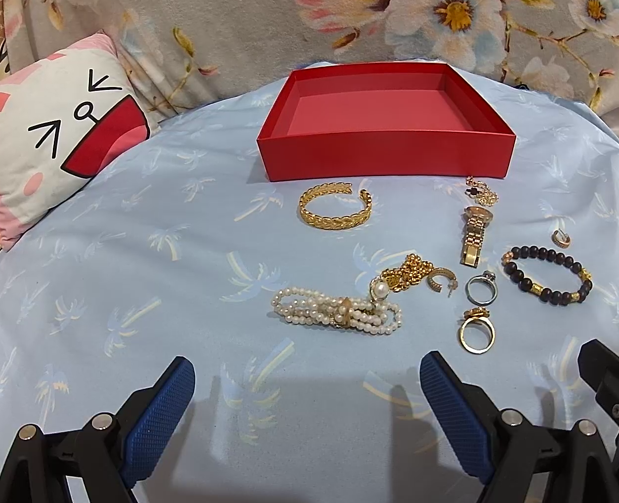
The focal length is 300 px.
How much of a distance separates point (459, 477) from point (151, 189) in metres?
0.392

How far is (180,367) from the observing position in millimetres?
100

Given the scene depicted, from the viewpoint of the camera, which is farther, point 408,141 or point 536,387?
point 408,141

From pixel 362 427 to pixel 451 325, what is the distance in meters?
0.073

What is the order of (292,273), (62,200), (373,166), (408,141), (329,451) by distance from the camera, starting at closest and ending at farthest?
(329,451) → (292,273) → (408,141) → (373,166) → (62,200)

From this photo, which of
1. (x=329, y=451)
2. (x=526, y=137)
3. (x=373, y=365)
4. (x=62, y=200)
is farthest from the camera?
(x=62, y=200)

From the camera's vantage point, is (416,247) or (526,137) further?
(526,137)

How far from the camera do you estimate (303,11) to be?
39.3 centimetres

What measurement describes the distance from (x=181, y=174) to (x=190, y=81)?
0.967 ft

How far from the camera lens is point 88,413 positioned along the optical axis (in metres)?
0.125

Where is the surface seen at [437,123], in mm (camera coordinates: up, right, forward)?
(163, 160, 335)

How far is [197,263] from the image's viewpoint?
0.702 ft

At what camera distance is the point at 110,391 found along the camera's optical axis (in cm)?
13.7

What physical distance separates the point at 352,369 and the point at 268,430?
50 millimetres

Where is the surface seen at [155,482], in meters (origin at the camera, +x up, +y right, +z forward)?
(-0.108, -0.073, 0.098)

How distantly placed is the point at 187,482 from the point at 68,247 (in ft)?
0.965

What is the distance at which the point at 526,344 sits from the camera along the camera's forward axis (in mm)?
129

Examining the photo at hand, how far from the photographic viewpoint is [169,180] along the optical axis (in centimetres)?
34.1

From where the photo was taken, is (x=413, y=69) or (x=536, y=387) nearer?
(x=536, y=387)

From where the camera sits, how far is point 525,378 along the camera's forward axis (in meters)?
0.115

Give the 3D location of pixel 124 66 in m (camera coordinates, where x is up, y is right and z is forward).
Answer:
(0.415, -0.402, 0.485)

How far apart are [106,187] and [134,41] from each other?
344mm

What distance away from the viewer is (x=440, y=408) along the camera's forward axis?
0.293 feet
